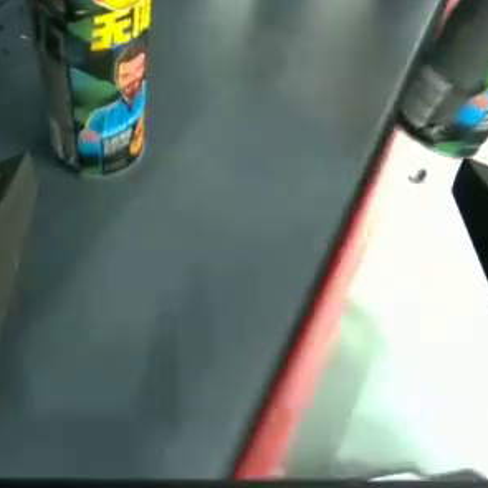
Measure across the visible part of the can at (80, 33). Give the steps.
True size: about 6.0 cm
Endpoints: (33, 33), (148, 33)
Size in the image = 148 - 33 = 115 px
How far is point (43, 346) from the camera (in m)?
0.311
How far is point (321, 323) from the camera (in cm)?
34.2
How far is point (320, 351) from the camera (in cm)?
34.0
